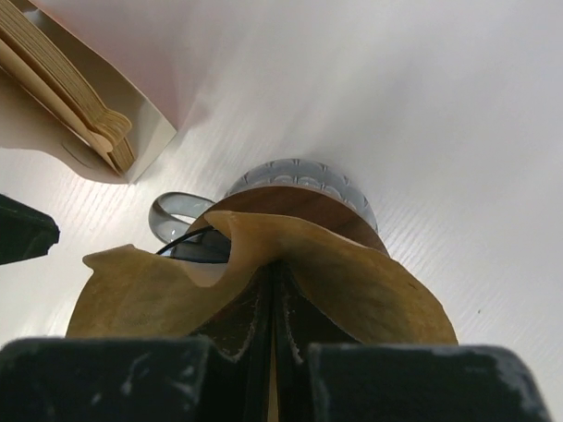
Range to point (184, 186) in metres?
0.258 meters.

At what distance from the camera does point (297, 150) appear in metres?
0.245 meters.

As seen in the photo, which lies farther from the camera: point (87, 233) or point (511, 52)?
Point (87, 233).

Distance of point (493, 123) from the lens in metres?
0.229 meters.

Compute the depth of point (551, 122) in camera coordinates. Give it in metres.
0.226 meters.

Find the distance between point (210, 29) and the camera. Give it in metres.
0.235 meters.

